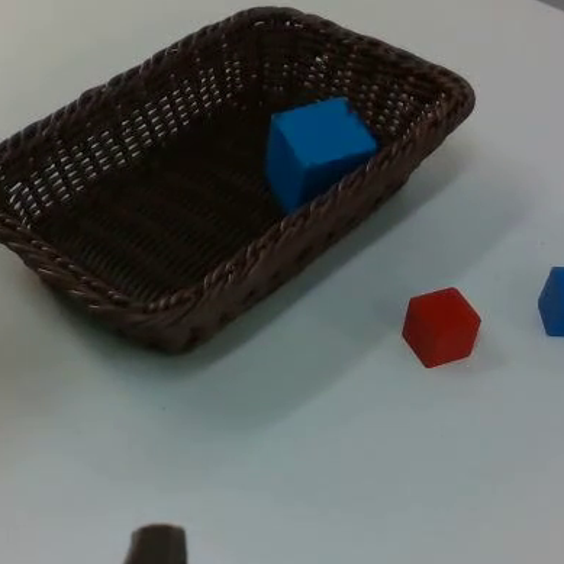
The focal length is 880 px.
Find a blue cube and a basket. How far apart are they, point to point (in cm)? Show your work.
Blue cube: at (318, 141), depth: about 53.5 cm
Basket: at (131, 197), depth: about 59.9 cm
Difference in the image plane: about 11.7 cm
Depth difference = 59.9 - 53.5 = 6.4 cm
Distance = sqrt(difference in the image plane^2 + depth difference^2) = sqrt(11.7^2 + 6.4^2) = 13.3 cm
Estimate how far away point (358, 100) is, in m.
0.613
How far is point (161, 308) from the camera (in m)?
0.447
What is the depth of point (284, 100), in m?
0.653
